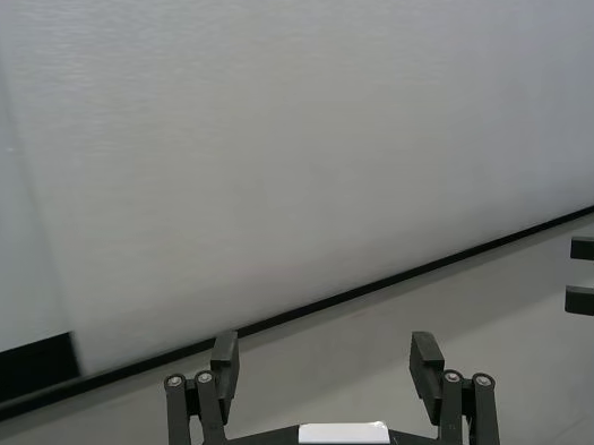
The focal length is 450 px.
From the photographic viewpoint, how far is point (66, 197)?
0.414 meters

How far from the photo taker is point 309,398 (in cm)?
54.3

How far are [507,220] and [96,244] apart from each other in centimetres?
62.6

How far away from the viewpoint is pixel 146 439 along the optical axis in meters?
0.445

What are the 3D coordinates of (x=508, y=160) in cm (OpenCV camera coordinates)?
(34.6, -10.2, 72.0)

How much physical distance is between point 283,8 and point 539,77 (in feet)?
1.588

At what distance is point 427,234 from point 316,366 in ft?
0.808

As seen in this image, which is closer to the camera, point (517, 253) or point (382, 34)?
point (382, 34)

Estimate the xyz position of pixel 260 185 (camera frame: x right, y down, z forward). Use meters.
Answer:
(-0.040, -0.041, 0.492)

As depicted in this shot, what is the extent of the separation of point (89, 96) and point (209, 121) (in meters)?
0.114

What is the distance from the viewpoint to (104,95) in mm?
410

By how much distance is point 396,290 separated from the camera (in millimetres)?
621

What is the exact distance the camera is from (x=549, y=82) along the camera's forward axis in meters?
0.746

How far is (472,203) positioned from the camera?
27.64 inches

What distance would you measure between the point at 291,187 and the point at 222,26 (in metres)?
0.186

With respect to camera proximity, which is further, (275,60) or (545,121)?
(545,121)

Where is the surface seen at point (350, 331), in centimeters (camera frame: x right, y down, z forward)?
(6.9, 14.0, 57.5)

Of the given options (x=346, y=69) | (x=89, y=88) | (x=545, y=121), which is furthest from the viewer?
(x=545, y=121)

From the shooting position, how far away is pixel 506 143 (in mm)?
713

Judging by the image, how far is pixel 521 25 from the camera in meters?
0.692

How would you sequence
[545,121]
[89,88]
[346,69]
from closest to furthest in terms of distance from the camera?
[89,88] < [346,69] < [545,121]

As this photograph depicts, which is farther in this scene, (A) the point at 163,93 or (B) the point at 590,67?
(B) the point at 590,67

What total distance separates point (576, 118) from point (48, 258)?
2.819 feet
